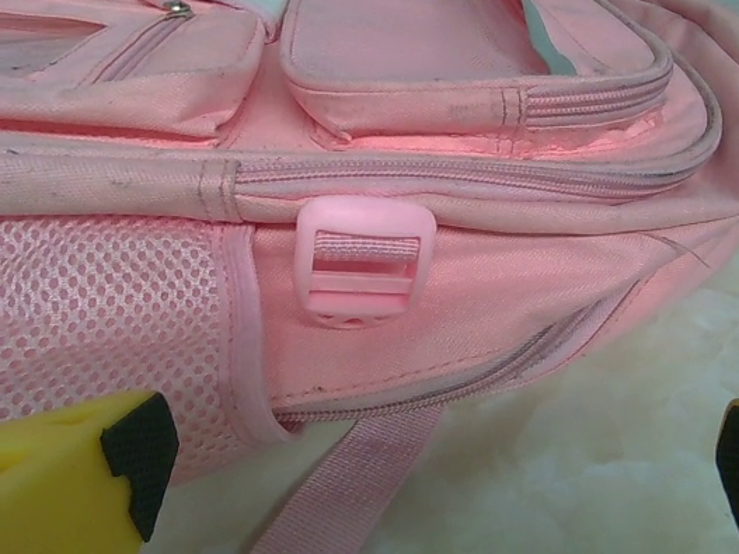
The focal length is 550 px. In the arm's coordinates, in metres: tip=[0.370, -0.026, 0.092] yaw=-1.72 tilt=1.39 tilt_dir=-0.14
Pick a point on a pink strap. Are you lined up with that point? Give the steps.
Pink strap: at (338, 498)
Spot straight below the gripper: below the picture
Offset right in the picture ≈ -0.032 m
Offset up in the picture ≈ 0.026 m
Picture right, in the arm's axes = (cos(yaw), sin(yaw)) = (cos(-1.72), sin(-1.72)) = (-0.149, -0.989)
Picture up, in the arm's axes = (-sin(yaw), cos(yaw)) = (0.989, -0.149)
Move = offset right × picture right + offset up × picture up = -0.032 × (-0.149, -0.989) + 0.026 × (0.989, -0.149) = (0.030, 0.028) m
Target = tip + move = (0.370, -0.026) + (0.030, 0.028) = (0.400, 0.002) m
Length of the move = √(0.030² + 0.028²) = 0.041 m
Lined up (within 0.02 m)? 0.041 ≥ 0.02, so no
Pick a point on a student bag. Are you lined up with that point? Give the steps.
Student bag: at (422, 161)
Spot straight below the gripper: below the picture
Offset right in the picture ≈ -0.007 m
Offset up in the picture ≈ 0.079 m
Picture right, in the arm's axes = (cos(yaw), sin(yaw)) = (cos(-1.72), sin(-1.72)) = (-0.149, -0.989)
Picture up, in the arm's axes = (-sin(yaw), cos(yaw)) = (0.989, -0.149)
Move = offset right × picture right + offset up × picture up = -0.007 × (-0.149, -0.989) + 0.079 × (0.989, -0.149) = (0.079, -0.005) m
Target = tip + move = (0.370, -0.026) + (0.079, -0.005) = (0.449, -0.031) m
Length of the move = √(0.079² + (-0.005)²) = 0.079 m
Lined up (within 0.02 m)? 0.079 ≥ 0.02, so no
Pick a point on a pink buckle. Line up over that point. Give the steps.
Pink buckle: at (361, 264)
Spot straight below the gripper: below the picture
Offset right in the picture ≈ -0.022 m
Offset up in the picture ≈ 0.051 m
Picture right, in the arm's axes = (cos(yaw), sin(yaw)) = (cos(-1.72), sin(-1.72)) = (-0.149, -0.989)
Picture up, in the arm's axes = (-sin(yaw), cos(yaw)) = (0.989, -0.149)
Move = offset right × picture right + offset up × picture up = -0.022 × (-0.149, -0.989) + 0.051 × (0.989, -0.149) = (0.054, 0.014) m
Target = tip + move = (0.370, -0.026) + (0.054, 0.014) = (0.424, -0.012) m
Length of the move = √(0.054² + 0.014²) = 0.056 m
Already lined up (within 0.02 m)? 0.056 ≥ 0.02, so no
